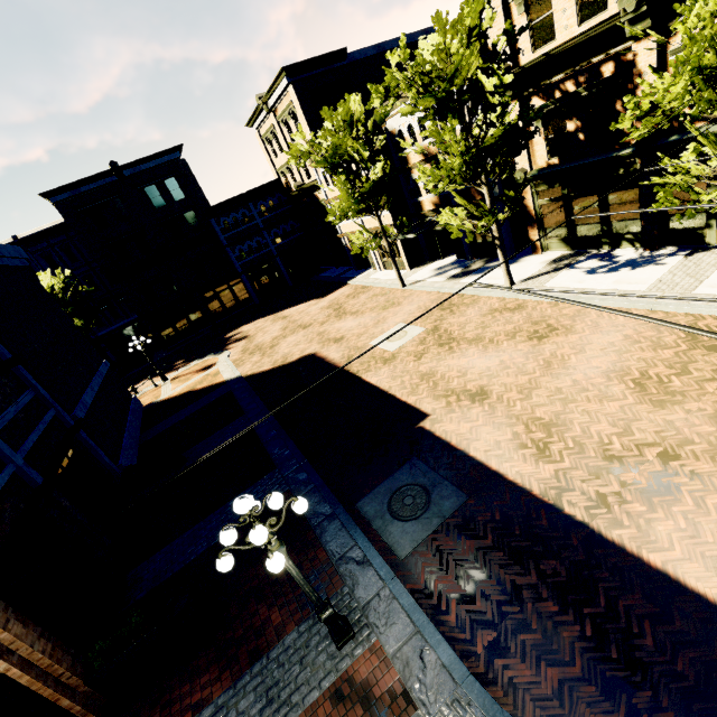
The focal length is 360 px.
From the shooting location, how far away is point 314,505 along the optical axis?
31.3 ft

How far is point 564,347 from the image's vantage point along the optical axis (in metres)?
11.4

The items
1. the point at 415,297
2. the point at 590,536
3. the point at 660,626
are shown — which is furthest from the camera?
the point at 415,297

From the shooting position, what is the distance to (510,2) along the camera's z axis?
13703mm

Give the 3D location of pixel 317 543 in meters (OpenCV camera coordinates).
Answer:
(-0.97, 4.39, 8.49)

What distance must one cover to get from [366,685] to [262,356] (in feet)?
59.7

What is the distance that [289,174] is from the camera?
1334 inches

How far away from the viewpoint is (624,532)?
20.7 feet

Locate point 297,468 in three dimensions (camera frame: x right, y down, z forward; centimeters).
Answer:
(-190, 343, 1116)

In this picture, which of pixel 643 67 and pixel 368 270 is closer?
pixel 643 67

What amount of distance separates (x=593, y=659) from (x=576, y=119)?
17255mm

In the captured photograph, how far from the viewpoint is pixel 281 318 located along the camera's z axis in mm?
28172

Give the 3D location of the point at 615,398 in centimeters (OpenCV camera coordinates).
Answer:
(637, 99, 888)

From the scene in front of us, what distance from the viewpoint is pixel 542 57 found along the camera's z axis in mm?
13461

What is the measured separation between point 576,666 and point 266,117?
127 ft

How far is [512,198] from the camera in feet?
53.8

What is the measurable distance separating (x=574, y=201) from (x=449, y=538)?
15621 millimetres

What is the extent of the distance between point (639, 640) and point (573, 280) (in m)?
12.8

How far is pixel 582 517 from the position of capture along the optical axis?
680 centimetres

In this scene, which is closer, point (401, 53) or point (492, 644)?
point (492, 644)

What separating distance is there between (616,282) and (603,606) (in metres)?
11.6

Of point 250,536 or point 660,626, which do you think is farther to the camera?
point 660,626

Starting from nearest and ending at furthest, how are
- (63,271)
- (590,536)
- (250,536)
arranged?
(250,536)
(590,536)
(63,271)
